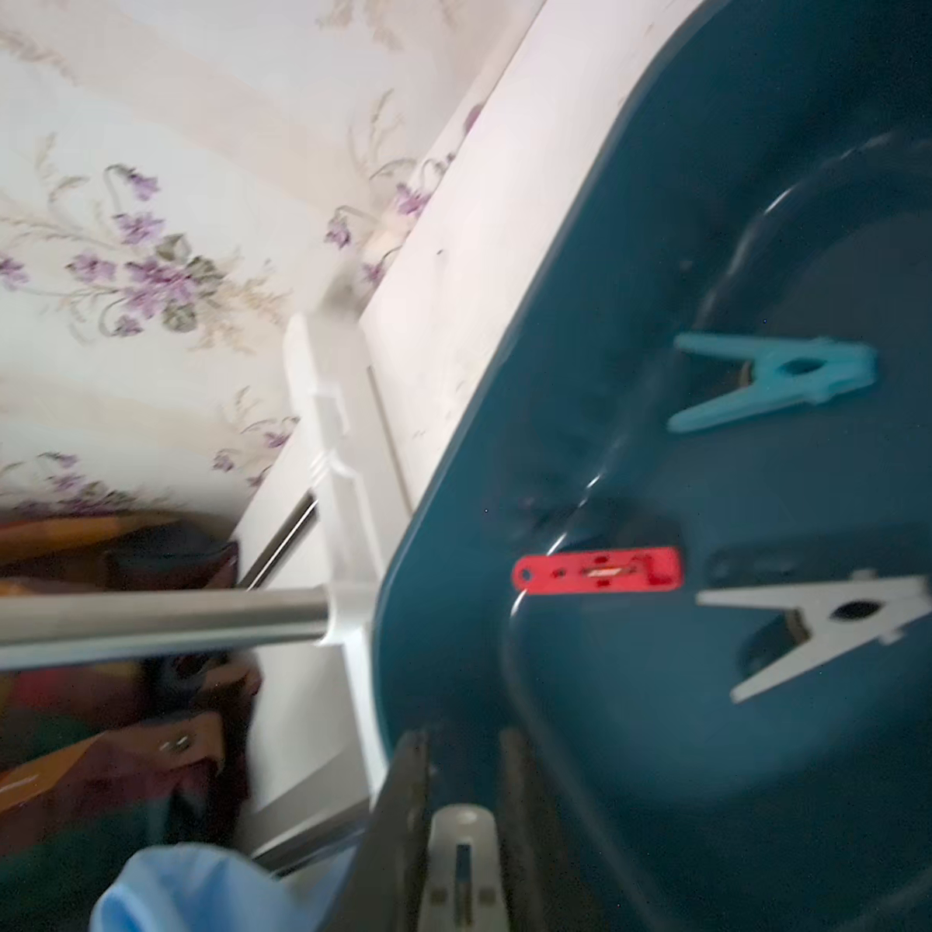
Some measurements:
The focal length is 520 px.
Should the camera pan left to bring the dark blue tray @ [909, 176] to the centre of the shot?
No
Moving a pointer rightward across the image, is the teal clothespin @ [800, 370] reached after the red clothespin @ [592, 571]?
Yes
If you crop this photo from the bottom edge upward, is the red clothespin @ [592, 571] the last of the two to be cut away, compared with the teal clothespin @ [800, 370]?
No
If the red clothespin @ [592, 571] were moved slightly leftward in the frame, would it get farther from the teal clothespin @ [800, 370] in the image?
Yes
